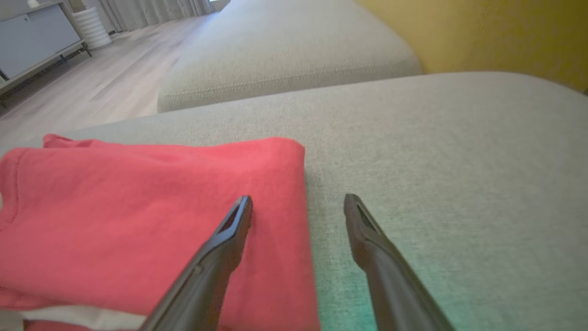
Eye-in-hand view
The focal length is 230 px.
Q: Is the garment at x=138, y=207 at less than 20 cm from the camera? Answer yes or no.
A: Yes.
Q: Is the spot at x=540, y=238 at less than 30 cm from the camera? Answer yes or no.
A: Yes.
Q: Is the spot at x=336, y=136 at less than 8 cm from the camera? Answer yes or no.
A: No.
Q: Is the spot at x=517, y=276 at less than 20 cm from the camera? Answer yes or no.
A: Yes.
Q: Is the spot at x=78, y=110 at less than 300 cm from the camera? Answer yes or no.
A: Yes.
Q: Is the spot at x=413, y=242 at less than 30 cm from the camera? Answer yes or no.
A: Yes.
